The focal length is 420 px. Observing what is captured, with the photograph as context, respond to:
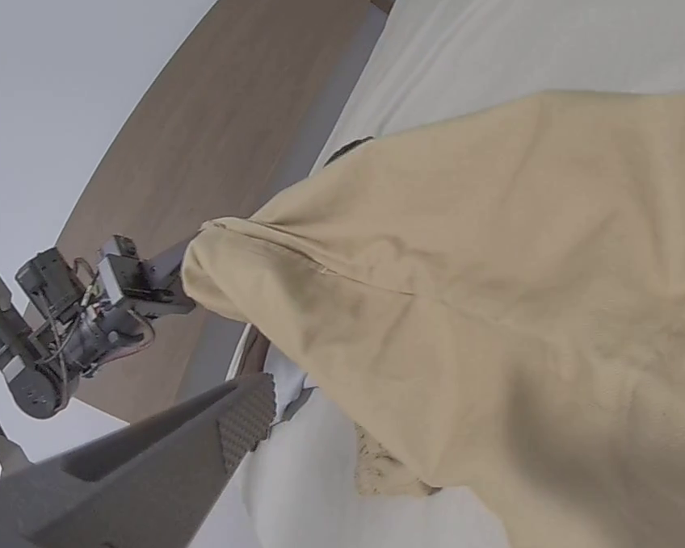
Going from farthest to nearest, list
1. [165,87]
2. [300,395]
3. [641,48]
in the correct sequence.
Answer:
[165,87], [300,395], [641,48]

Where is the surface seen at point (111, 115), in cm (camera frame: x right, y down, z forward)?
(-62.8, -37.3, 103.0)

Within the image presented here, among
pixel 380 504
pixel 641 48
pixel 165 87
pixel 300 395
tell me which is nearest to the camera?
pixel 641 48

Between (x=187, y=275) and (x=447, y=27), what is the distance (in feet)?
1.861

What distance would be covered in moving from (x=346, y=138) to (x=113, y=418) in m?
0.833

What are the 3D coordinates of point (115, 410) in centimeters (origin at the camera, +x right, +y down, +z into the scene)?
(-52.8, 32.5, 96.6)

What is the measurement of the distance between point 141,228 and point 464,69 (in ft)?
2.770

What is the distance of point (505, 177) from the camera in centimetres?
17.5

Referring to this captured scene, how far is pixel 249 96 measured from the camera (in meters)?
1.095

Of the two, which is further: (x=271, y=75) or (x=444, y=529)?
(x=271, y=75)

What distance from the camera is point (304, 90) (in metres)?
1.142

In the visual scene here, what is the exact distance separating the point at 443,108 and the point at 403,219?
0.311 meters

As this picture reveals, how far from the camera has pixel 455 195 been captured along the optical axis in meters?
0.205

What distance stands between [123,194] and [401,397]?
99.2 centimetres

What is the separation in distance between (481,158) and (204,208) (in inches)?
37.87

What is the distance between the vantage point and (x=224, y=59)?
1.078m

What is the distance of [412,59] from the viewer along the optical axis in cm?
71.1

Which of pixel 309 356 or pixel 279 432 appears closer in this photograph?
pixel 309 356

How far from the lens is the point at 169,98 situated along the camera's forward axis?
103.6 cm

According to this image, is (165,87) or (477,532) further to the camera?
(165,87)

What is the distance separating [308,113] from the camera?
1165 mm

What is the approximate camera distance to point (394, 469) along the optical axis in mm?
297

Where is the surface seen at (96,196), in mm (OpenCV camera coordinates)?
(-603, -156, 984)
